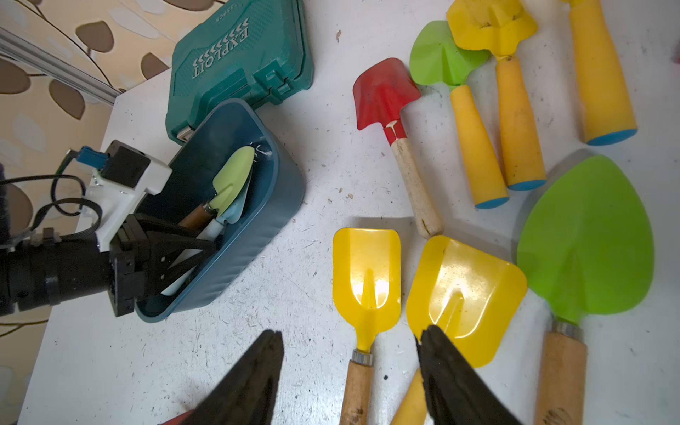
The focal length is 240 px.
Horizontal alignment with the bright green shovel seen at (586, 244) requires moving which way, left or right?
Right, no doubt.
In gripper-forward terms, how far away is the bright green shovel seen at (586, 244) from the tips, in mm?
79 mm ahead.
